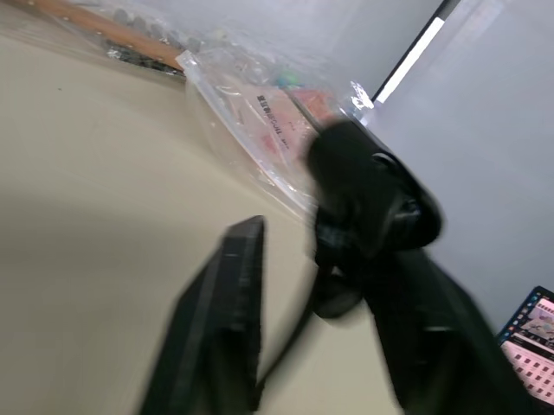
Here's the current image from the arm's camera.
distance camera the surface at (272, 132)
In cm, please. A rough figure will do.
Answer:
37 cm
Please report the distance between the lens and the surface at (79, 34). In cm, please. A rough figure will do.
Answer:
33 cm
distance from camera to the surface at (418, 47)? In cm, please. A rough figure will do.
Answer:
67 cm
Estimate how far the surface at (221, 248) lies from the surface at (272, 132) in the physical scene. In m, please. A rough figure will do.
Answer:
0.31 m
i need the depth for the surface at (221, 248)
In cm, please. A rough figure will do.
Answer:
8 cm
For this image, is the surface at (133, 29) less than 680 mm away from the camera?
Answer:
yes
